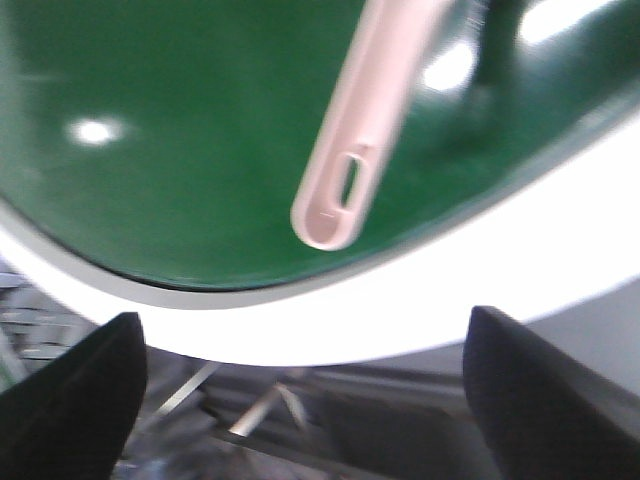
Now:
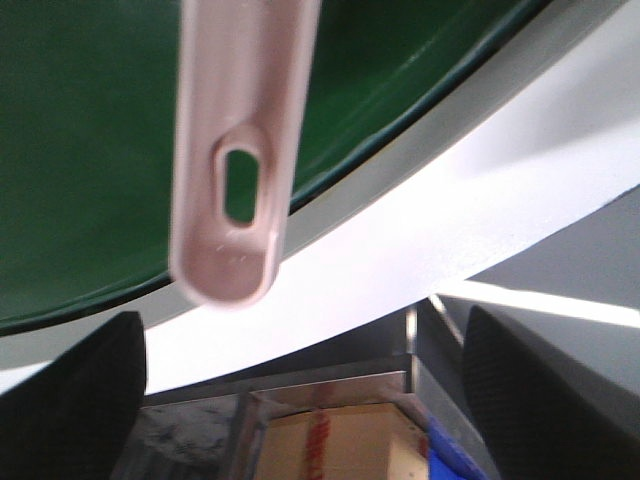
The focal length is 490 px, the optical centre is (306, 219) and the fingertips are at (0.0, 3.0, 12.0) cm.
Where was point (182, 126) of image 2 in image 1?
[330, 132]
